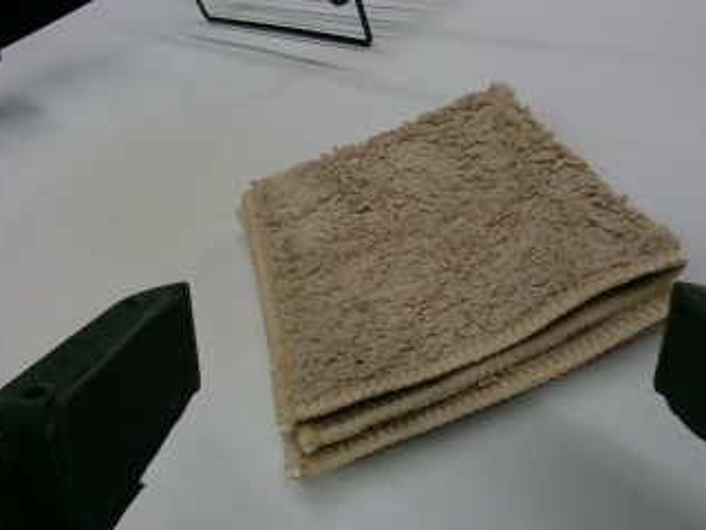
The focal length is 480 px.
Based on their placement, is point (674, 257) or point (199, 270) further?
point (199, 270)

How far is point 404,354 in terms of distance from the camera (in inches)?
5.47

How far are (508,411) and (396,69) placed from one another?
0.214 m

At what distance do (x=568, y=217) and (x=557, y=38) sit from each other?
0.500 ft

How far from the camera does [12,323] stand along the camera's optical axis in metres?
0.228

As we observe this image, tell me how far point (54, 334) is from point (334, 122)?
16.8 cm

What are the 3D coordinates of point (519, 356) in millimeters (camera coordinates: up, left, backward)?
(-26, -48, -135)

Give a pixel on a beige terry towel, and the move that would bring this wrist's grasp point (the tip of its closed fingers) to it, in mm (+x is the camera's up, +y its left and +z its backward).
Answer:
(444, 266), offset (6, -15, -45)

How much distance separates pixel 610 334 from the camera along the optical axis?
0.136 meters

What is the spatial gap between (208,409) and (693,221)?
0.586 ft

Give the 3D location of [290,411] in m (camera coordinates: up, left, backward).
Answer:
(-0.041, 0.017, -0.135)

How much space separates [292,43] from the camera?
0.345 metres

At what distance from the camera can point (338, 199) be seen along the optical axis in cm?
18.8

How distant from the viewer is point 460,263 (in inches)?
6.11

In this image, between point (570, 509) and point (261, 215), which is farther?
point (261, 215)

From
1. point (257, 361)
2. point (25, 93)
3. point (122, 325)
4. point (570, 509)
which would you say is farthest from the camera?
point (25, 93)

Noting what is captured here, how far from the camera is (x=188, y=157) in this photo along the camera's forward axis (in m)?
0.281

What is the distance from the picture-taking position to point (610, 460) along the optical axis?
120mm
